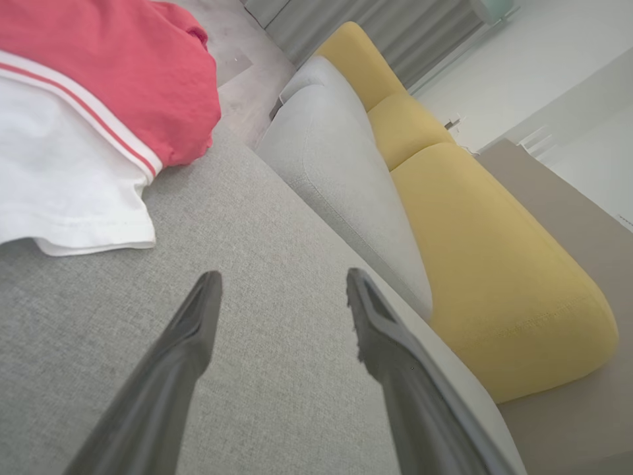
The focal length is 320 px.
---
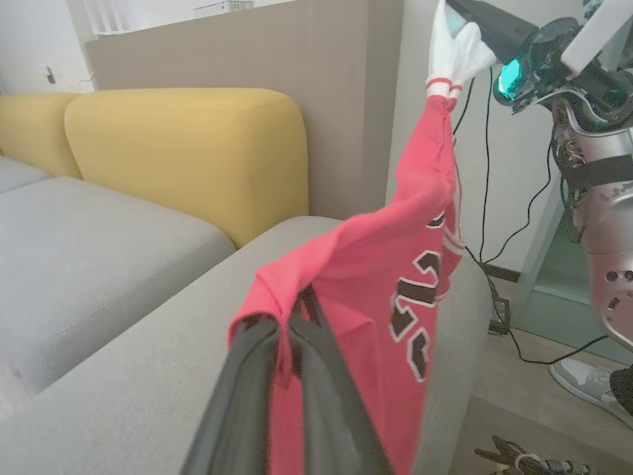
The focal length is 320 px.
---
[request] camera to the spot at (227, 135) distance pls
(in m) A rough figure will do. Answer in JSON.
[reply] {"answer_m": 0.86}
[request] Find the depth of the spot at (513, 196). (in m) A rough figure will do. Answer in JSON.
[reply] {"answer_m": 1.08}
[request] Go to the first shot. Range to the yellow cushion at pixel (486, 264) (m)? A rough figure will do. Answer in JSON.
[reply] {"answer_m": 0.95}
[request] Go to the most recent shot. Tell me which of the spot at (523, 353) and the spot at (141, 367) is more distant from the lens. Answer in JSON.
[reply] {"answer": "spot at (523, 353)"}
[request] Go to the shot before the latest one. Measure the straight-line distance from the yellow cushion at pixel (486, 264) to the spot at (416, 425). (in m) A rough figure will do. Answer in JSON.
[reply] {"answer_m": 0.99}
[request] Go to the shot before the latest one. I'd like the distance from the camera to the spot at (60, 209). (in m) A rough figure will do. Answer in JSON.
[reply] {"answer_m": 0.15}
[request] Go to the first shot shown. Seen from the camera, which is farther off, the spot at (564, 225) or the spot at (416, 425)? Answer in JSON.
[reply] {"answer": "spot at (564, 225)"}
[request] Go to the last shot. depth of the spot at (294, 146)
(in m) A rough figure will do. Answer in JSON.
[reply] {"answer_m": 0.99}
